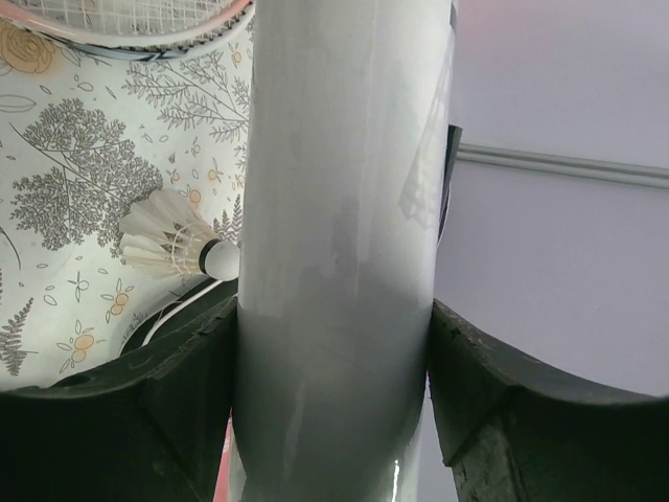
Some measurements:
<question>From the camera's view, which of the two is not the leftmost: the shuttlecock located at <168, 241> or the white tube located at <351, 73>?</question>
<answer>the white tube</answer>
<question>Assuming they are the same real size, which would fill more of this camera's frame, the white tube located at <351, 73> or the shuttlecock located at <168, 241>?</question>
<answer>the white tube</answer>
<question>If the arm was aimed at the shuttlecock located at <168, 241> but stopped at the white tube located at <351, 73>, on which side of its target did it miss, left or right?</question>
<answer>right</answer>
<question>Would it be accurate to say the shuttlecock located at <168, 241> is farther from the camera than the white tube located at <351, 73>?</question>
<answer>yes</answer>
